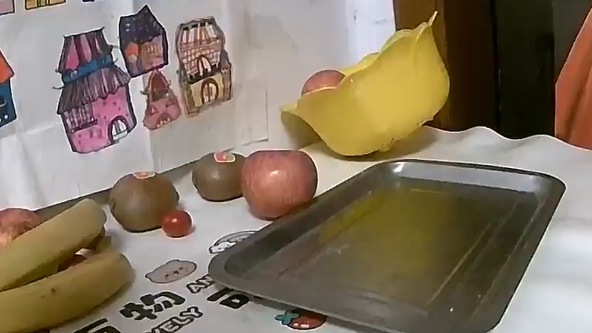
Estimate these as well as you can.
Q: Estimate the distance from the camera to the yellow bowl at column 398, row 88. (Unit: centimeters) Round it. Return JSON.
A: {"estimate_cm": 56}
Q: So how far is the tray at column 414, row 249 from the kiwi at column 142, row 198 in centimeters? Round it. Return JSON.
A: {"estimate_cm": 24}
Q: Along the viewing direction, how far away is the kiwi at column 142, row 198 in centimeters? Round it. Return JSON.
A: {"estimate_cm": 49}
